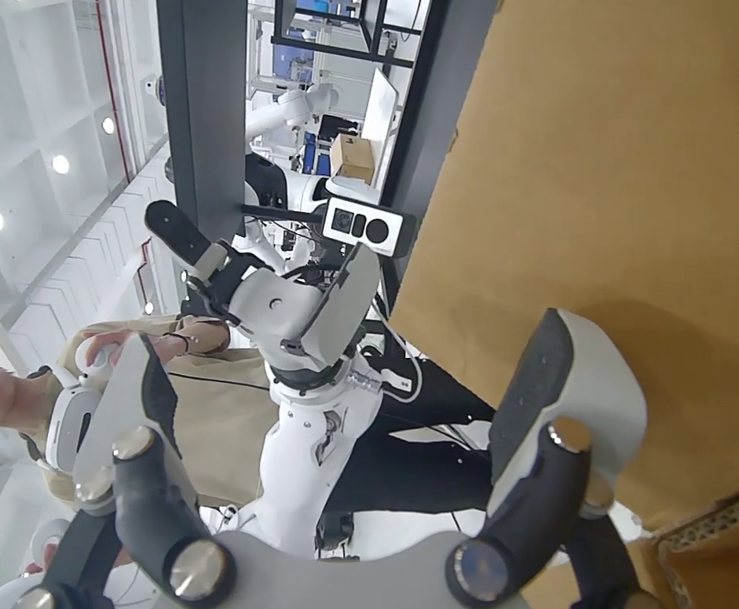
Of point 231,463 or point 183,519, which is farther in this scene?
point 231,463

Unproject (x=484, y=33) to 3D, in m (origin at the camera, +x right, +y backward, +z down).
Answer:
(0.126, -0.402, -0.296)

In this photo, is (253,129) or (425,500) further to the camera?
(253,129)

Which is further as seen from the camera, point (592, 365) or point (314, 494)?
point (314, 494)

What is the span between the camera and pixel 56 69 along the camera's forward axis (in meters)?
3.517

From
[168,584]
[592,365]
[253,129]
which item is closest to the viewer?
[168,584]

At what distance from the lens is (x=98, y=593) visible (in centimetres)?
6.9

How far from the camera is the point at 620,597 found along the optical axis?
0.222 ft

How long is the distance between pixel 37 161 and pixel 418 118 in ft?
15.130

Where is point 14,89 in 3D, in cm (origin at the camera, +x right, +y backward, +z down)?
(-329.5, -315.9, -198.2)

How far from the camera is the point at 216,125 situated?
493mm

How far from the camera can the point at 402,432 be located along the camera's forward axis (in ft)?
2.703

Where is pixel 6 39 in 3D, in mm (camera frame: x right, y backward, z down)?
(-3232, -2954, -2347)

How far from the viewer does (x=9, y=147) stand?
3.231 meters

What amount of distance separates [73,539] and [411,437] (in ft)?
2.643

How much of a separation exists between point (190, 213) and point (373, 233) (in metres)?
0.306

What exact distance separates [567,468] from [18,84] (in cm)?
501.5

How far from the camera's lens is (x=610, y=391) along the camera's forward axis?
7.8cm

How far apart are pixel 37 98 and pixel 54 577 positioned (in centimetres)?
501.6

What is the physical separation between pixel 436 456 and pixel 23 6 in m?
5.010

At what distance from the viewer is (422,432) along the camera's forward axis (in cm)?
83.5

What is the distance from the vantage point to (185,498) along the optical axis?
0.072m

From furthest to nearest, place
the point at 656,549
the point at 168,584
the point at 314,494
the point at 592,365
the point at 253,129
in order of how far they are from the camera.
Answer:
the point at 253,129
the point at 314,494
the point at 656,549
the point at 592,365
the point at 168,584
